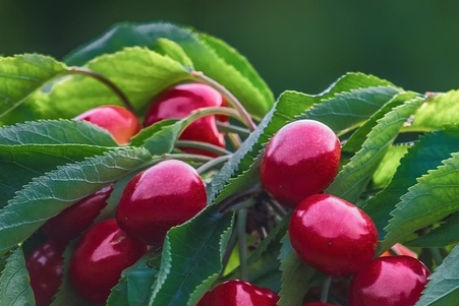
* **the cherry at (161, 200) real-world length:** 0.024 m
* **the cherry stem at (105, 82)-the cherry at (161, 200) closer to camera:** The cherry
* **dist the cherry at (161, 200) to the cherry stem at (105, 82):** 0.109 m
